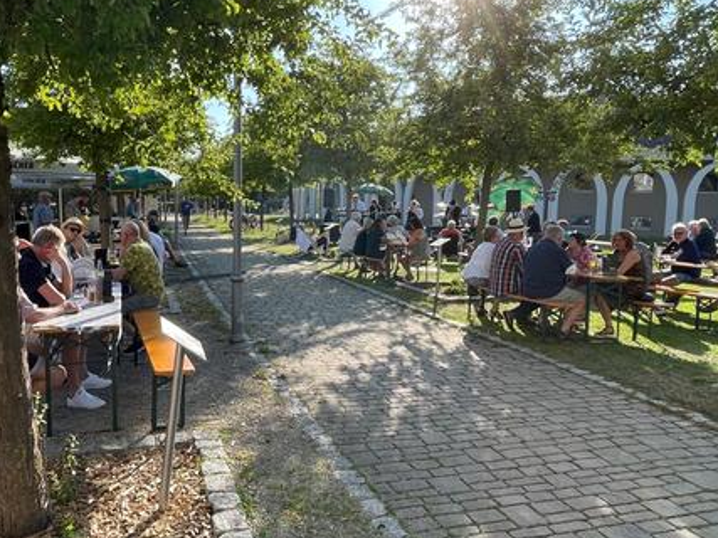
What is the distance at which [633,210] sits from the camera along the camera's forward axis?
33693 mm

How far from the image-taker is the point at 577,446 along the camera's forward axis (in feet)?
16.7

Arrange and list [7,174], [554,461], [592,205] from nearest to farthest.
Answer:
[7,174]
[554,461]
[592,205]

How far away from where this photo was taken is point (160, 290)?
22.1 ft

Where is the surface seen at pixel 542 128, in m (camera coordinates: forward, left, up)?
(12.00, -3.20, 2.52)

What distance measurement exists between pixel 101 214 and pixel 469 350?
24.8 feet

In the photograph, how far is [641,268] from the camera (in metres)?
9.58

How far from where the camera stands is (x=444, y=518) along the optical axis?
384 centimetres

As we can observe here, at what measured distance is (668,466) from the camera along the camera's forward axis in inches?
190

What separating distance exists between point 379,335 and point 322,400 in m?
3.01

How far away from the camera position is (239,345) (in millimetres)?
7916

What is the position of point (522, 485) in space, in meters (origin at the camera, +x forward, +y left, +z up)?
(4.36, -1.04, -1.41)

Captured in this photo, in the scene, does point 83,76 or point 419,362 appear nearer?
point 83,76

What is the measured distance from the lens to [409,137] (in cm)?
1302

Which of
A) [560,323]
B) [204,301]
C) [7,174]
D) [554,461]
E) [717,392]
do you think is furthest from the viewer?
[204,301]

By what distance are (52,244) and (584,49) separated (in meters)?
6.59

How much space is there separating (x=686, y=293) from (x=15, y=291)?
8977mm

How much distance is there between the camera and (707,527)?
3.96m

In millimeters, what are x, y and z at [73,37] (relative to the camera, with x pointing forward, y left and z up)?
(2205, 1038, 838)

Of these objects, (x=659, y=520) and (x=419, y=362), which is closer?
(x=659, y=520)

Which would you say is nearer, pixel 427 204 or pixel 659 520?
pixel 659 520

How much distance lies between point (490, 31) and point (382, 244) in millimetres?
4809

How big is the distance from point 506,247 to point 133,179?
23.3 ft
